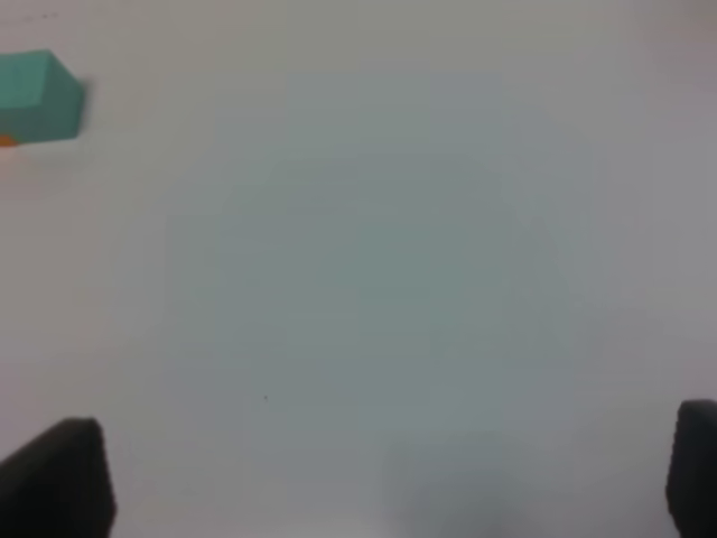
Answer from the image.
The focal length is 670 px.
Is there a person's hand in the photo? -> No, there isn't.
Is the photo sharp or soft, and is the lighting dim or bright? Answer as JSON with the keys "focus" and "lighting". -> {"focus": "soft", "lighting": "dim"}
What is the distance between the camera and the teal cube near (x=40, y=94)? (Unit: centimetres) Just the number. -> 42.5
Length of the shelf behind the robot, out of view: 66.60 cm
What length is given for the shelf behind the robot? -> 66.60 cm
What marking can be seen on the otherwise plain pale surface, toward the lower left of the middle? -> There is a tiny dark speck on the surface.
